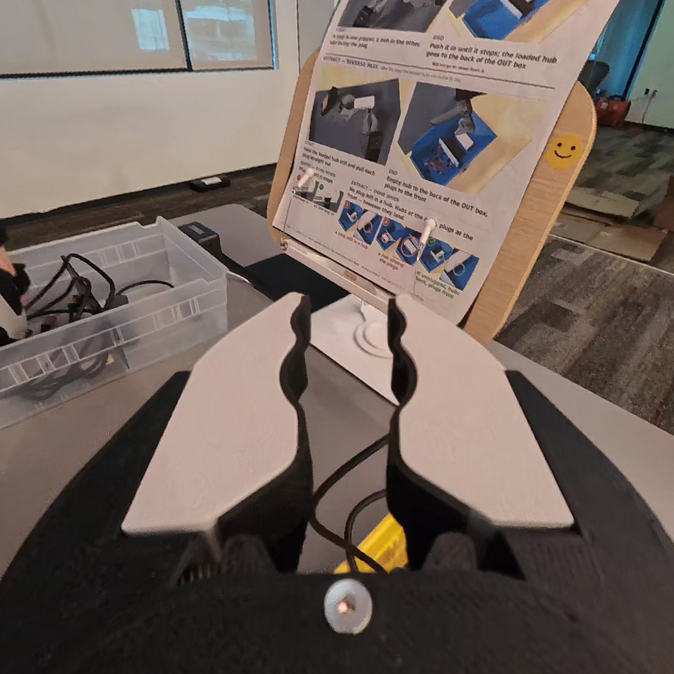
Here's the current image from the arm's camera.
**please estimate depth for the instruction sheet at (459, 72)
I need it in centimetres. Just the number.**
33.9

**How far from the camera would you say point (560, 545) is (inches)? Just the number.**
2.4

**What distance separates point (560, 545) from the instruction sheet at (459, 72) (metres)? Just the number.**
0.389

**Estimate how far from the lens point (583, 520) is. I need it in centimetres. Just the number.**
6.3

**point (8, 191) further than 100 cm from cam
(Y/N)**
Y

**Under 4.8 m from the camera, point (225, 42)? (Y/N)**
Y

